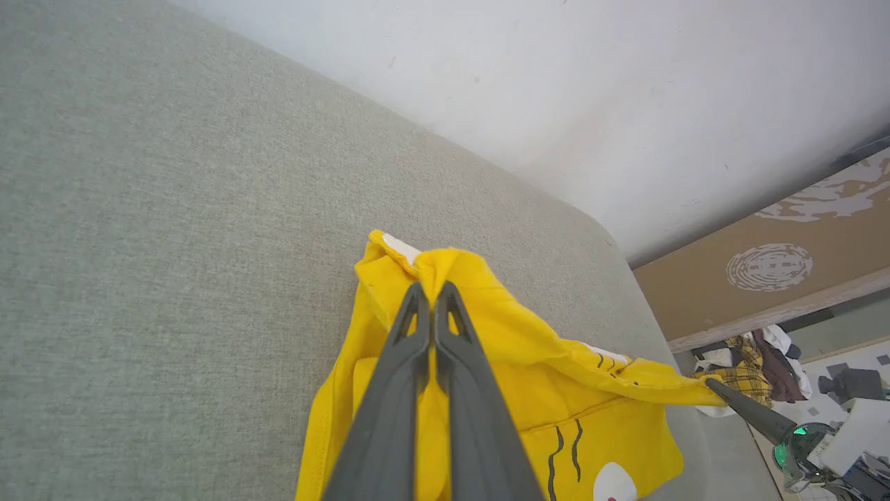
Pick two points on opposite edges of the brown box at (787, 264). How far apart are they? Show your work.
Actual span ≈ 25.5 cm
Endpoints: (761, 210), (810, 311)
Span in pixels = sqrt((810 - 761)^2 + (311 - 210)^2) = 112 px
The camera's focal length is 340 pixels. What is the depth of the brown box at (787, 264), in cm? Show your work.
Distance from the camera = focal length * actual span / span in pixels = 340 * 25.5 / 112 = 77.4 cm
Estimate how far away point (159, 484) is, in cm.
13.1
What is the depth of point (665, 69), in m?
0.55
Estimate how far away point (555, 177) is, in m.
0.74
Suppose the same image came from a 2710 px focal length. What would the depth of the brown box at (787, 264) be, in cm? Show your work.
Distance from the camera = focal length * actual span / span in pixels = 2710 * 25.5 / 112 = 617.0 cm
